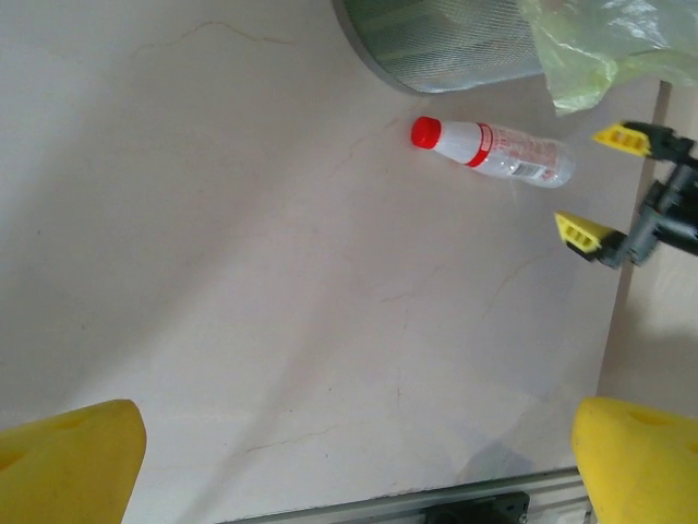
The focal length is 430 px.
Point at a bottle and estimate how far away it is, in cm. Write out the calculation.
Pixel: (497, 152)
Edges: (486, 174), (498, 126)
Span in the image = sqrt((498 - 486)**2 + (174 - 126)**2) = 49 px
Real span ~ 5.0 cm
Distance = focal length * real span / span in the image = 430 * 5.0 / 49 = 43.9 cm
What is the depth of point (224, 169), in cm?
34.5
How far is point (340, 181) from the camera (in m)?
0.403
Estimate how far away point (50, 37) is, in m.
0.276
